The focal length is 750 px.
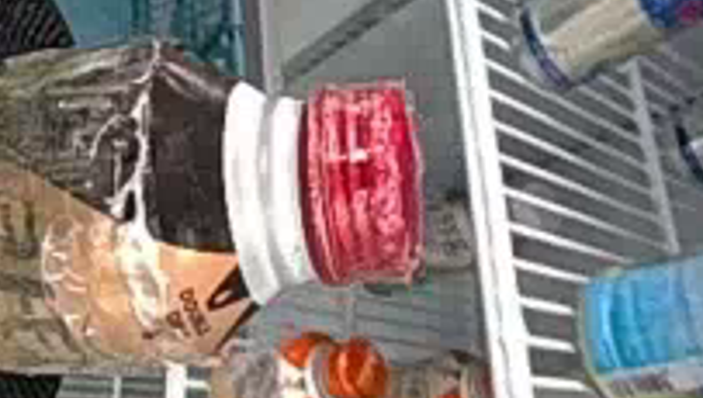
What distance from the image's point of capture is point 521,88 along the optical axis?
0.403m

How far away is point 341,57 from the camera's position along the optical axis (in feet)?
1.717

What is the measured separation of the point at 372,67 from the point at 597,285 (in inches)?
9.97

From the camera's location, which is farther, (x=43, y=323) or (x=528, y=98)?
(x=528, y=98)

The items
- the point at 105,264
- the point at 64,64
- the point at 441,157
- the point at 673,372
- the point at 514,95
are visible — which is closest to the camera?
the point at 105,264

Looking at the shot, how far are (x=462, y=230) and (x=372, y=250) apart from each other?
446 mm

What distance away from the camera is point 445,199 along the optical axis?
60.6 cm

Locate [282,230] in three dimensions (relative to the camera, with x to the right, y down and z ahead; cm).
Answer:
(-1.3, 0.6, 13.6)

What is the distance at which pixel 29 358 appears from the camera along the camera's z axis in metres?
0.137

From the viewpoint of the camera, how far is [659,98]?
1.633 ft

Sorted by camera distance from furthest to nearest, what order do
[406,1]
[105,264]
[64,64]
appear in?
[406,1]
[64,64]
[105,264]

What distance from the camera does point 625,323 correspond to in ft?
1.049

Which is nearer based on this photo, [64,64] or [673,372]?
[64,64]

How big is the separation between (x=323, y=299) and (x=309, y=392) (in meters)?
0.209

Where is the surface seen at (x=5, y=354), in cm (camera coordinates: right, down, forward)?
(-6.4, 2.9, 13.6)

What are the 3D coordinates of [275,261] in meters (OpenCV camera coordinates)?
(-0.014, 0.012, 0.138)

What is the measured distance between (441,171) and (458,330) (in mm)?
146

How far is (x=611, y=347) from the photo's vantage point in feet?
1.057

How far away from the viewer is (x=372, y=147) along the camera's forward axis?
13.6 centimetres

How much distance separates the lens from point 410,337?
664 mm

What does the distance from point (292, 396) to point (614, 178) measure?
0.230 metres

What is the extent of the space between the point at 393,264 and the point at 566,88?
0.897ft

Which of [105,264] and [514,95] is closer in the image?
[105,264]
